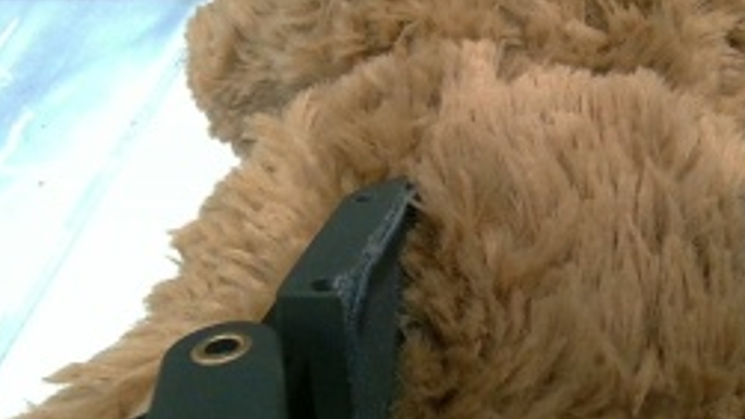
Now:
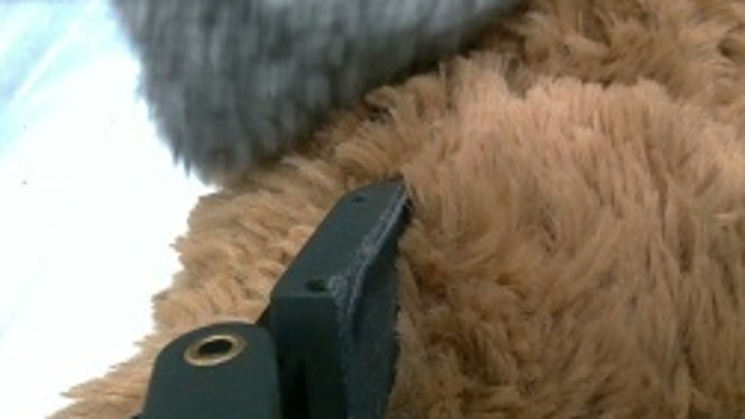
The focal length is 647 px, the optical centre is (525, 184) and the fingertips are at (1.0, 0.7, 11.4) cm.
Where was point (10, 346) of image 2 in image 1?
[24, 348]
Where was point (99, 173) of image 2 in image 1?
[118, 176]
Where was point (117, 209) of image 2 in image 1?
[135, 213]
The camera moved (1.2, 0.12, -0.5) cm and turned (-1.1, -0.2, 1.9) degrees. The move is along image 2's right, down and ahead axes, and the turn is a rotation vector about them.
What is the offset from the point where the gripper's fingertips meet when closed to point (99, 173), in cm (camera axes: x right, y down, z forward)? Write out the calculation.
Match in image 1: (118, 176)
Lens distortion: small
Corrected for the turn = (118, 176) rotated by (1.1, 0.2, -1.9) degrees = (121, 177)
Disparity in x = 121 - 99 = 22 px
Pixels from centre = 121 - 525 = -404 px
Depth = (focal length * move right - pixels from centre * move ahead) / disparity = (647 * 1.2 - (-404) * (-0.5)) / 22 = (776.4 - 202) / 22 = 574.4 / 22 = 26.1 cm
Right of the camera: about -17.4 cm
Down from the camera: about -0.4 cm
From the fingertips = (right, down, depth) - fingertips = (-17.4, -0.4, 26.1) - (1.0, 0.7, 11.4) = (-18.4, -1.1, 14.7) cm
Would the fingertips close on that exact spot? no
